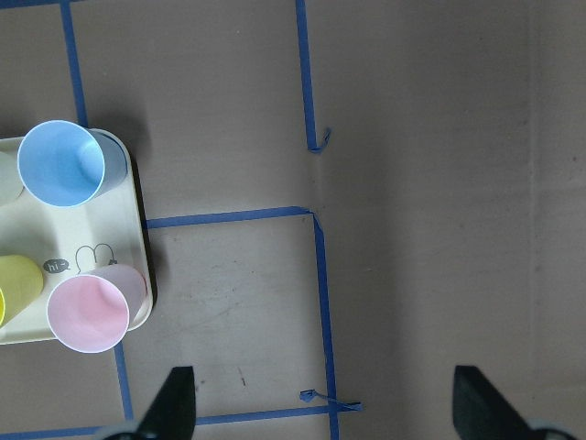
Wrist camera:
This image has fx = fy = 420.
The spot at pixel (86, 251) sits 46.8 cm from the camera.
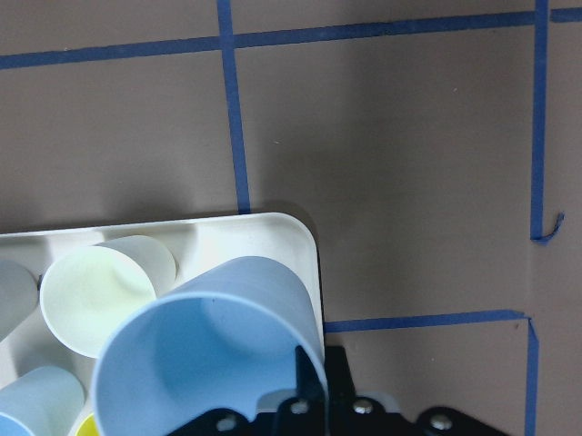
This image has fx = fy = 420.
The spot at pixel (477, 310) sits 35.9 cm from the camera.
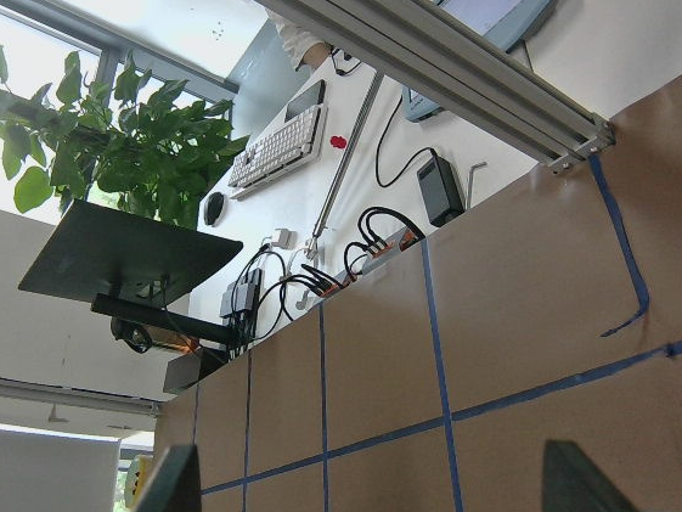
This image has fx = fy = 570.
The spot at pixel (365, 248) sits 90.8 cm from the camera.
